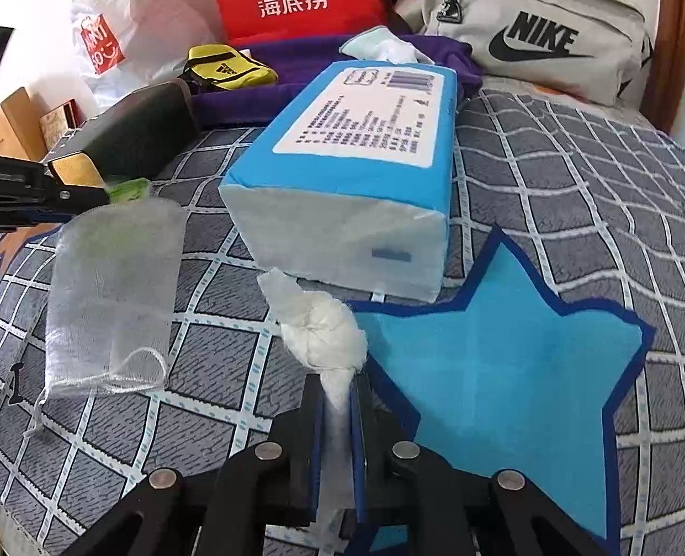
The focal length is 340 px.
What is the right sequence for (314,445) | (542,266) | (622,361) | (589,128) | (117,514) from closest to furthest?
(117,514), (314,445), (622,361), (542,266), (589,128)

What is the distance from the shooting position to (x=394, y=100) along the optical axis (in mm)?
152

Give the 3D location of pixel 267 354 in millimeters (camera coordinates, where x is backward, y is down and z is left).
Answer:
(-134, 31, 30)

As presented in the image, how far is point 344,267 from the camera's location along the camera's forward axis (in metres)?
0.143

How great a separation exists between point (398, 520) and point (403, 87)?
0.189 metres

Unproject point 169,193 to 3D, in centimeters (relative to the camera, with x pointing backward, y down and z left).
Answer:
(-22.0, -6.3, 12.6)

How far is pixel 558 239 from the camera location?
0.159m

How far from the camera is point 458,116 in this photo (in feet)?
0.834

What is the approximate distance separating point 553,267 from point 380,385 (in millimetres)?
107

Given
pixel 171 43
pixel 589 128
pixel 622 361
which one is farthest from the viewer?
pixel 171 43

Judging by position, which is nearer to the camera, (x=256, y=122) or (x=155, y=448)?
(x=155, y=448)

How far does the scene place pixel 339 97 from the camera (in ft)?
0.521

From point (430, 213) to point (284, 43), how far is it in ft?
1.363

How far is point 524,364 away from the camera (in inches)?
4.67

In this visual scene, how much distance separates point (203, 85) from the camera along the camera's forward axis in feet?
0.905

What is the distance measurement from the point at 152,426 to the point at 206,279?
3.07 inches

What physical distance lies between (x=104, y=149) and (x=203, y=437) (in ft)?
0.672

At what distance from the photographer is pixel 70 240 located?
0.153m

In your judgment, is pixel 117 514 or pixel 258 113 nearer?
pixel 117 514

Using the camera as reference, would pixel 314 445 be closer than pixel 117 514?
No

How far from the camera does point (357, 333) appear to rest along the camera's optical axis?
12.2 centimetres

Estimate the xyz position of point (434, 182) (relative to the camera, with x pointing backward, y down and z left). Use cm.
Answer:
(-11.2, -3.3, -3.2)

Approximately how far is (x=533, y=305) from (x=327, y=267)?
0.095 meters
